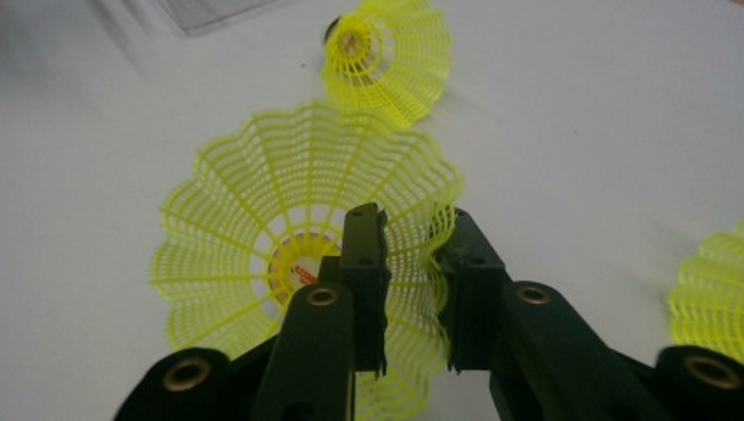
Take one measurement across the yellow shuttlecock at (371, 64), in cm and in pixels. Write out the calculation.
Physical span ≈ 6.4 cm
Edge pixels: (325, 64), (450, 64)
Apparent span = 450 − 325 = 125 px
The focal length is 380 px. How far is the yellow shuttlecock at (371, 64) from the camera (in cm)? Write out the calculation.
Depth = focal length × physical span ÷ apparent span = 380 × 6.4 ÷ 125 = 19.5 cm
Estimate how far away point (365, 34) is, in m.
0.206
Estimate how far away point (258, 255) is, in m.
0.137
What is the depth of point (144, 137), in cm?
19.9
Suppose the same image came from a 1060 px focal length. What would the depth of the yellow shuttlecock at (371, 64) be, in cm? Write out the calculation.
Depth = focal length × physical span ÷ apparent span = 1060 × 6.4 ÷ 125 = 54.3 cm
